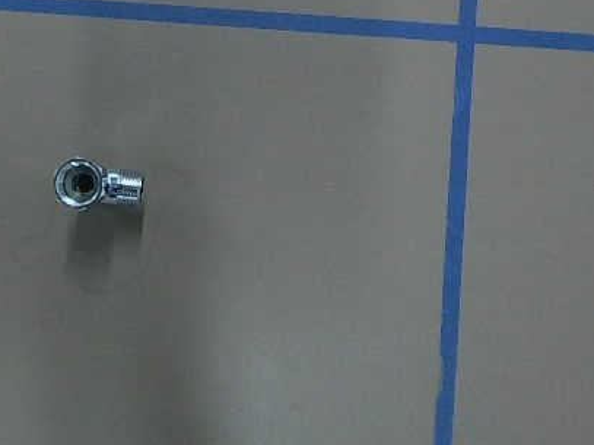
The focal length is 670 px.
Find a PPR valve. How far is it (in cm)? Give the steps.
Position in the image: (83, 183)
Edges: (54, 184), (143, 184)
Apparent size = 143 - 54 = 89 px
True size ≈ 4.6 cm
Distance from the camera = focal length · true size / apparent size = 670 · 4.6 / 89 = 34.6 cm
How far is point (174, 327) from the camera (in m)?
0.381
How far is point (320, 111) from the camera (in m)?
0.387
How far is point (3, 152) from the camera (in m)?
0.387
